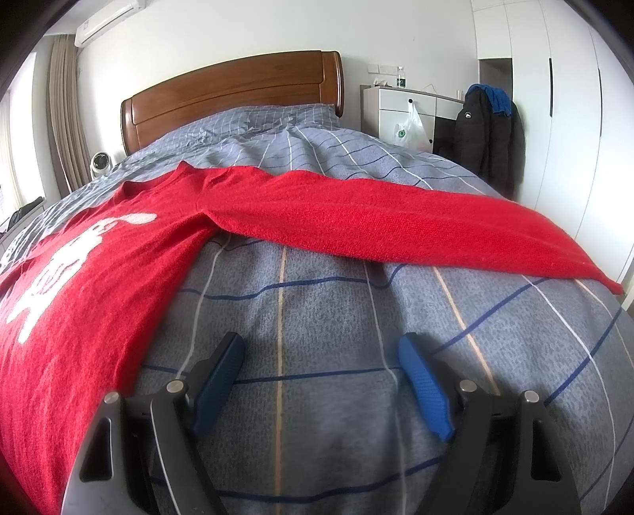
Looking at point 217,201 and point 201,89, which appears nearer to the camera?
point 217,201

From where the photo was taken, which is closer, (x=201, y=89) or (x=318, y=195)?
(x=318, y=195)

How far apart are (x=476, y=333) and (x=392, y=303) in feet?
0.147

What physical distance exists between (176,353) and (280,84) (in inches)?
68.96

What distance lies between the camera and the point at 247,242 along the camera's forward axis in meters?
0.155

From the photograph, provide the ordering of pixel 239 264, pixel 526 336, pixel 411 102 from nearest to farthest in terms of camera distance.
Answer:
pixel 526 336, pixel 239 264, pixel 411 102

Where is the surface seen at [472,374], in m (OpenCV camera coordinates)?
(0.057, 0.039, 0.073)

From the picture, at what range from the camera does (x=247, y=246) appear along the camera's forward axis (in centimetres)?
15.1

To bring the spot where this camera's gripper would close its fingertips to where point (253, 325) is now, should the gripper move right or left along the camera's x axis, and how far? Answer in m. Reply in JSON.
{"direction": "left", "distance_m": 0.031}

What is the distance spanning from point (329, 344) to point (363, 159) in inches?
10.61

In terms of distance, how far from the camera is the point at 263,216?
155 millimetres

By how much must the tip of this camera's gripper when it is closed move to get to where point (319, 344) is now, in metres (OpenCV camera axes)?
(-0.001, -0.007, -0.033)

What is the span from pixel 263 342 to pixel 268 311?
16 millimetres

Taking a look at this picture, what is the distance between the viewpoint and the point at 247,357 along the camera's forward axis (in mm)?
92

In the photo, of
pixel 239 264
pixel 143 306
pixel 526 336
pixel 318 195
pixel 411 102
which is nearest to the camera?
pixel 526 336

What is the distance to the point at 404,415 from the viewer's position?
75 millimetres

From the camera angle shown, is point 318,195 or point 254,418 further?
point 318,195

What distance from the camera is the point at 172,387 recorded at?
62mm

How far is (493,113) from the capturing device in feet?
3.270

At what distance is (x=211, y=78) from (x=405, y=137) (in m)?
1.362

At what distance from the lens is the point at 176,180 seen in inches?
11.04

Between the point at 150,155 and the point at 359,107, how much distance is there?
1.446 metres

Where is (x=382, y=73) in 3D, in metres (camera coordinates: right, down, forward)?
(0.461, -1.484, 1.342)

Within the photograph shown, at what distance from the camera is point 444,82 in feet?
4.329

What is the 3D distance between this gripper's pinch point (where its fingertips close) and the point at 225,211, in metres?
0.111

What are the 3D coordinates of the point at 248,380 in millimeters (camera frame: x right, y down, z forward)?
(-27, 42, 83)

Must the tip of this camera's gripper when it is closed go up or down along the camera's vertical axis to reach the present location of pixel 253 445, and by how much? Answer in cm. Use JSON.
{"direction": "down", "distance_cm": 2.1}
